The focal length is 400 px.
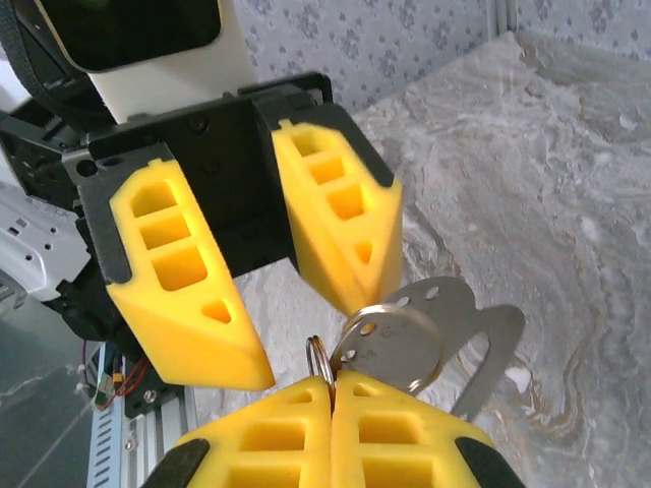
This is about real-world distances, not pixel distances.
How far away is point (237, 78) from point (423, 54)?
726 millimetres

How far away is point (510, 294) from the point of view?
1.259ft

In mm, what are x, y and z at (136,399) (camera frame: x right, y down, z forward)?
(-216, 176, 448)

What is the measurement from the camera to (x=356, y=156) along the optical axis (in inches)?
4.49

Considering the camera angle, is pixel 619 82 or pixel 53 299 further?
pixel 619 82

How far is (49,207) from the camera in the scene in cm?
38.7

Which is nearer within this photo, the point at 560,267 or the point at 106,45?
the point at 106,45

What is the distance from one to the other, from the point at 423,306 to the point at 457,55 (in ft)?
2.714

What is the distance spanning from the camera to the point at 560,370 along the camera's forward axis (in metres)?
0.323

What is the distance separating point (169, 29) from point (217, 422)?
0.359 feet

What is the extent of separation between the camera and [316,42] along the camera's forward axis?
0.676 m

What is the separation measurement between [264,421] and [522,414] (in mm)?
311

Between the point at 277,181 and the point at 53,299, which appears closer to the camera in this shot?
the point at 277,181

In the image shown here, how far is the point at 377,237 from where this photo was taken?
0.098m

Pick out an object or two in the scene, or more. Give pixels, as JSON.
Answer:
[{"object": "keyring", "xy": [317, 356]}]

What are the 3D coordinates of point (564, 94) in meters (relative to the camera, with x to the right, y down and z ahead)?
(0.335, -0.213, 0.556)

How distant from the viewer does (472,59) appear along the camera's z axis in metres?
0.707

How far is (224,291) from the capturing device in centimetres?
8.8
